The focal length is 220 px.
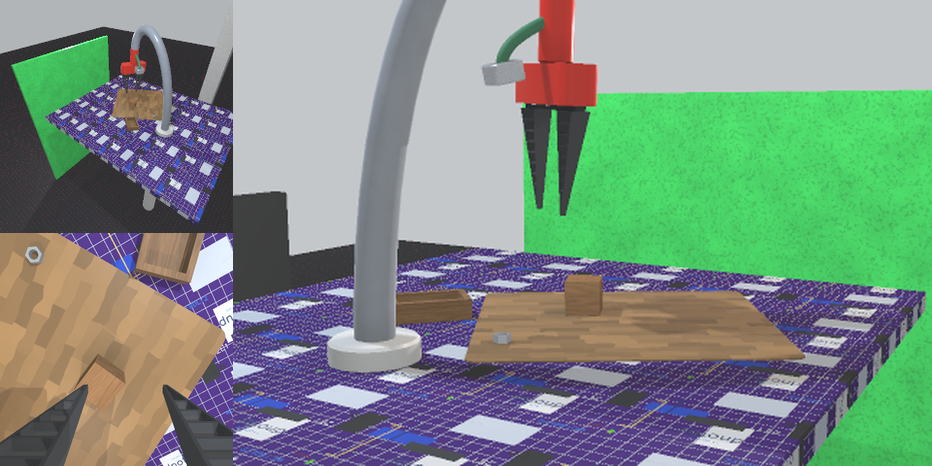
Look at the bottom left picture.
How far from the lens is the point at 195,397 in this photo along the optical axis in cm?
29.0

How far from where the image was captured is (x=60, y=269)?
0.840 ft

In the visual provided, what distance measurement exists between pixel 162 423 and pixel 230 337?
0.145 metres

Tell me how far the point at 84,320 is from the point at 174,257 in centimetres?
13.0

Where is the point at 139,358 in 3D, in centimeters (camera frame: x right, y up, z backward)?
(3.0, -1.2, -27.8)

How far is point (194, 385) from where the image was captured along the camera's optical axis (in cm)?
28.5

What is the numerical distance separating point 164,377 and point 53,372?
144 mm

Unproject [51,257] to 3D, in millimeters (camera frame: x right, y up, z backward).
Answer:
(-75, 106, -253)

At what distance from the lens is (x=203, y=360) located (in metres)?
0.278

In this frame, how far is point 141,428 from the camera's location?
29.8cm

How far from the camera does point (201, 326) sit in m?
0.269

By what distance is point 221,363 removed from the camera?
0.281 m

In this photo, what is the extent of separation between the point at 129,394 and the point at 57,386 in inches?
3.74

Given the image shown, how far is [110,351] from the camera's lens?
27.6 cm

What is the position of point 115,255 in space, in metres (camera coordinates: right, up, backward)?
(-0.001, 0.110, -0.254)

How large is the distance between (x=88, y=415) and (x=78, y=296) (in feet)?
0.513

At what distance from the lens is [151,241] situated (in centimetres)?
24.8
